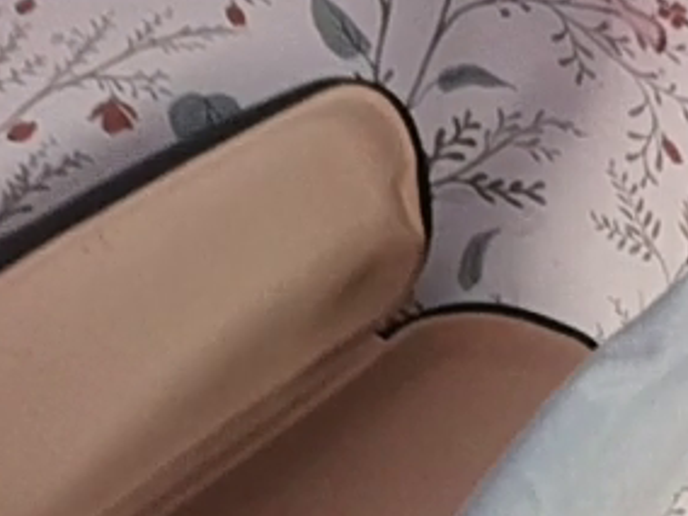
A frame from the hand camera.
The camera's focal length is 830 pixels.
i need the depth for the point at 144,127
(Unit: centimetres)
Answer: 20.9 centimetres.
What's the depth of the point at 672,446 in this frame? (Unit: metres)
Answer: 0.136 metres.
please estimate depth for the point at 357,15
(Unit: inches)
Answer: 9.9 inches.
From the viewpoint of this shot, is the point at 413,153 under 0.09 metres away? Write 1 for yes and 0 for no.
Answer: 0
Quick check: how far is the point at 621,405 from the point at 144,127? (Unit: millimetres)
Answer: 139 millimetres.
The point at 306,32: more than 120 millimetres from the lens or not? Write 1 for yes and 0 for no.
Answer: 1
